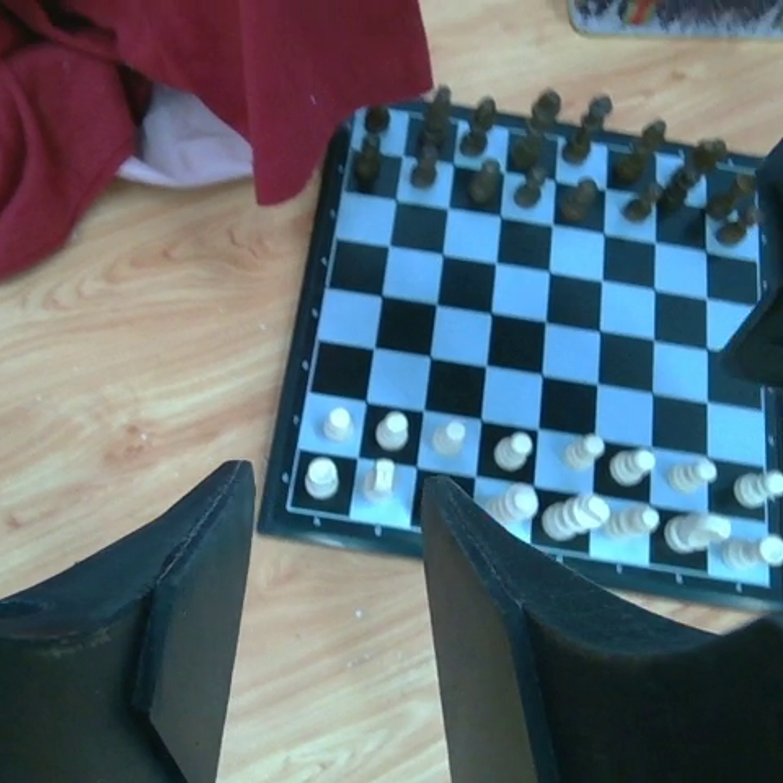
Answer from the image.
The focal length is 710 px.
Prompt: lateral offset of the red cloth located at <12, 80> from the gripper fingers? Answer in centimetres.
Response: The sideways correction needed to align the end effector with the red cloth located at <12, 80> is 16.6 centimetres left.

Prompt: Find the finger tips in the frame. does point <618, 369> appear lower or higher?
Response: Point <618, 369> is higher in the frame.

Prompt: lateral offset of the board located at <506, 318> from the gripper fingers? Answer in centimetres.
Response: The sideways correction needed to align the end effector with the board located at <506, 318> is 9.2 centimetres right.

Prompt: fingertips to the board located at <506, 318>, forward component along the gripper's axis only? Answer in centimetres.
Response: Along where the gripper points, the separation between its tips and the board located at <506, 318> is 21.3 centimetres.

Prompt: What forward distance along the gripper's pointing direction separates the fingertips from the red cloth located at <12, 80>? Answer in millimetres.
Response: Measured along the approach axis, the fingertips are short of the red cloth located at <12, 80> by 258 millimetres.

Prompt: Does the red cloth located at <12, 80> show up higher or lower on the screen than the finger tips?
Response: In the 2D image, the red cloth located at <12, 80> appears higher than the finger tips.

